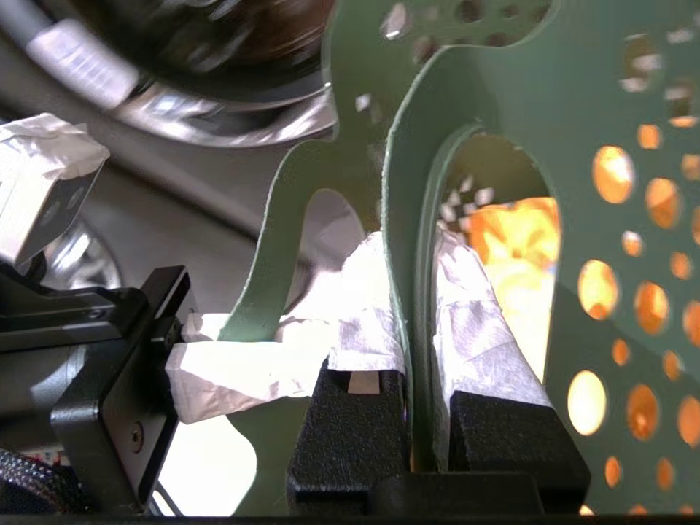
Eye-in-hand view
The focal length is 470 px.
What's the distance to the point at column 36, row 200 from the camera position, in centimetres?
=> 16.3
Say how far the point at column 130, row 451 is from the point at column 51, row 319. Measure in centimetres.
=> 5.6
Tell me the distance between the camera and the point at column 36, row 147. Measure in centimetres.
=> 16.4
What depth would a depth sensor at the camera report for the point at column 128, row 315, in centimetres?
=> 18.0
